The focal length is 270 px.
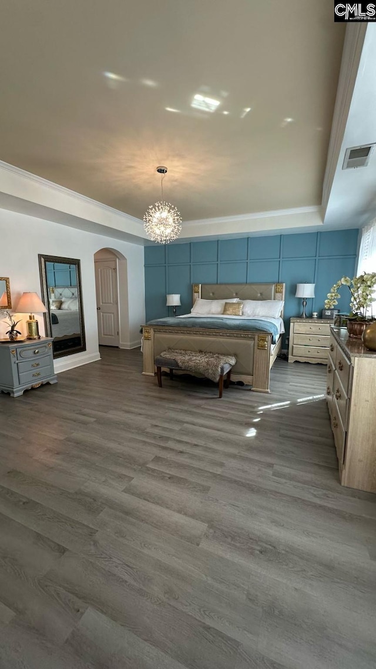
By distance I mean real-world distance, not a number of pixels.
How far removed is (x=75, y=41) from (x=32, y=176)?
2211 millimetres

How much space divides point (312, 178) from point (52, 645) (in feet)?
15.2

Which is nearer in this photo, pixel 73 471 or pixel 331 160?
pixel 73 471

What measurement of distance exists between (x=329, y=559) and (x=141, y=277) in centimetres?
632

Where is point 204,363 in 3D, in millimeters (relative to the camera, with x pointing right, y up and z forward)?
(201, -354, 3406)

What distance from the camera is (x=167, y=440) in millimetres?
2453

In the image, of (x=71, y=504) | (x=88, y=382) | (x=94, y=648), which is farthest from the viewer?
(x=88, y=382)

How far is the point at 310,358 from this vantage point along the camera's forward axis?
5.01 m

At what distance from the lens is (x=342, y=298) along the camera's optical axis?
524cm

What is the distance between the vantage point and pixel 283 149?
284 cm

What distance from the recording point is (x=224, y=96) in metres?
2.09

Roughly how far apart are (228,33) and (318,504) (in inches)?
114

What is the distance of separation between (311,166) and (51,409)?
414 centimetres

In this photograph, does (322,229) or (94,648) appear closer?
(94,648)

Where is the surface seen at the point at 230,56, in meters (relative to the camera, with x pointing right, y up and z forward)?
(0.27, 1.77, 1.75)

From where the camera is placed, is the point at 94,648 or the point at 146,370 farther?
the point at 146,370

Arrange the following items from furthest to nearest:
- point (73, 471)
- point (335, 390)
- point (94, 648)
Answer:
1. point (335, 390)
2. point (73, 471)
3. point (94, 648)

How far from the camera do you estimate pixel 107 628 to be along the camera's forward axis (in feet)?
3.61

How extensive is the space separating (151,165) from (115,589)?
368 cm

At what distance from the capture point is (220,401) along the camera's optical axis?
10.9 ft

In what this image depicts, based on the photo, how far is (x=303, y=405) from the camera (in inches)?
126

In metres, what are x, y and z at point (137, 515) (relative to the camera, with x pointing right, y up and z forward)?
(-0.30, -1.09, 1.65)

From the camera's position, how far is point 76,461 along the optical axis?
2.18 meters
